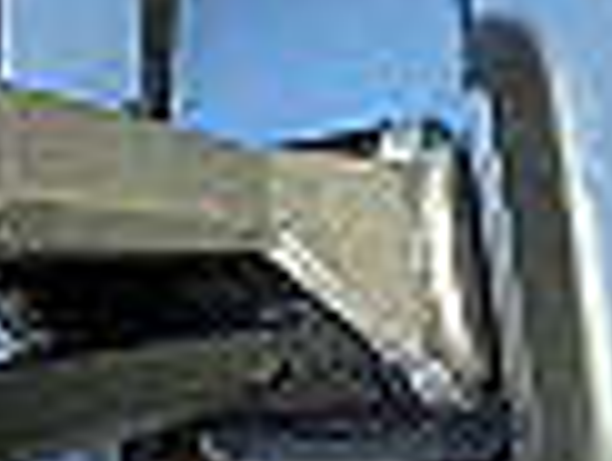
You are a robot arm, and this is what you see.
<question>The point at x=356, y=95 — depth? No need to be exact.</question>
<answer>49 centimeters</answer>
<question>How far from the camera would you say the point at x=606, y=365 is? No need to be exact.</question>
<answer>40 centimeters</answer>
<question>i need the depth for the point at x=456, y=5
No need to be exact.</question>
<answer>48 centimeters</answer>
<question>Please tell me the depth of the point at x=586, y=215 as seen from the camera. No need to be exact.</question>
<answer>41 centimeters</answer>
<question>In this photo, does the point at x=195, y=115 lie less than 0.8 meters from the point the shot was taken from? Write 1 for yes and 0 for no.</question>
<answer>1</answer>
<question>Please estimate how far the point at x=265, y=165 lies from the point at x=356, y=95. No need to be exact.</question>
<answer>23 centimeters</answer>
